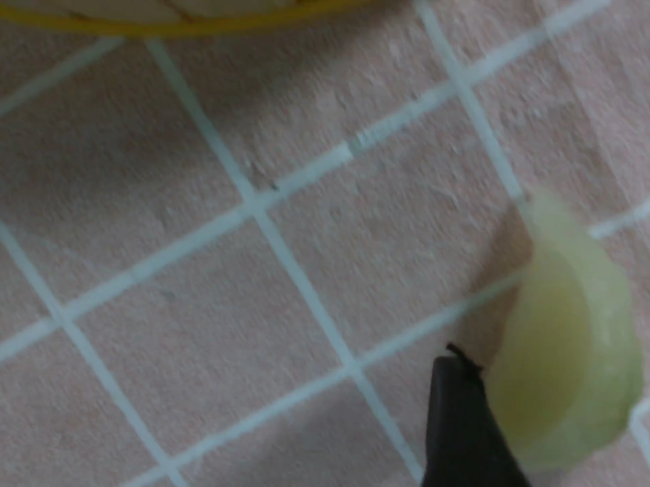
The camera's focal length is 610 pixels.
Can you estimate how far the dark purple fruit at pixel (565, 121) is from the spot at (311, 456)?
no dark purple fruit in this image

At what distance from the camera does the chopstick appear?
no chopstick in view

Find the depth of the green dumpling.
approximately 12.0 cm

